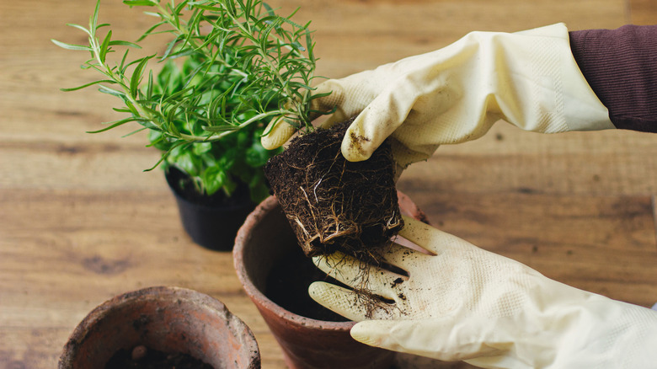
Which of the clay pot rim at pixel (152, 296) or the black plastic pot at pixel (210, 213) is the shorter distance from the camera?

the clay pot rim

